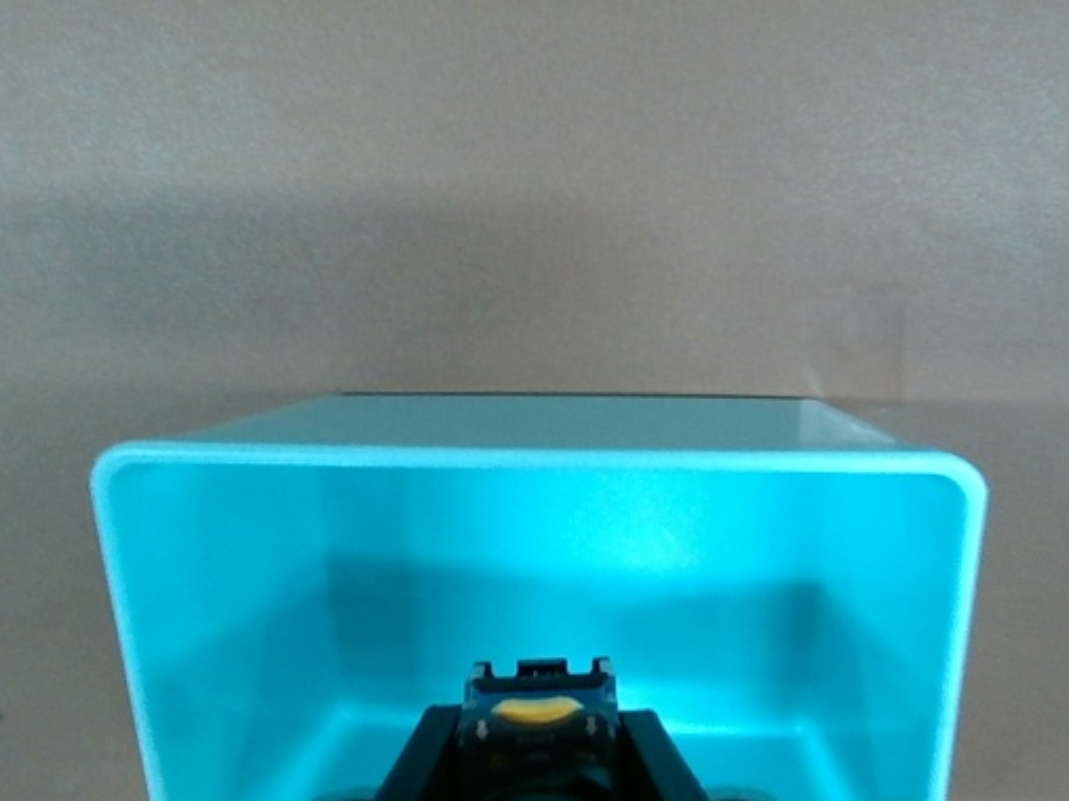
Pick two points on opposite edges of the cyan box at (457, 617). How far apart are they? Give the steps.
Real size ≈ 14.5 cm
Endpoints: (119, 625), (969, 606)
Size in pixels = √((969 − 119)² + (625 − 606)²) = 850 px
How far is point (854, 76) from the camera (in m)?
0.180
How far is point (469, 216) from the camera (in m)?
0.192
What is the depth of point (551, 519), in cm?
21.2
